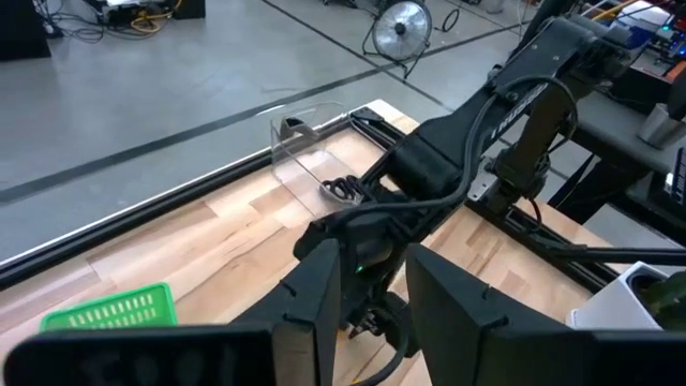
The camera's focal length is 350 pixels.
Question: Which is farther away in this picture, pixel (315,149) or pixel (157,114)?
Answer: pixel (157,114)

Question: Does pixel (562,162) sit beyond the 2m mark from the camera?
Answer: Yes.

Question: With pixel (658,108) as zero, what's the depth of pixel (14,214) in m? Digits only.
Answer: 0.59

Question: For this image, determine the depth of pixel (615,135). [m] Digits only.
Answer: 0.82

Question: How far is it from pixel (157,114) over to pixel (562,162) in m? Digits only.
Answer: 2.84

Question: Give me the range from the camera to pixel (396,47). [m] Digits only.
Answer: 3.09

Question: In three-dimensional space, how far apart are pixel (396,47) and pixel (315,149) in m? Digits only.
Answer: 2.71

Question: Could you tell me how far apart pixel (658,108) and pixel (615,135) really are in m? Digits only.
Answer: 0.11

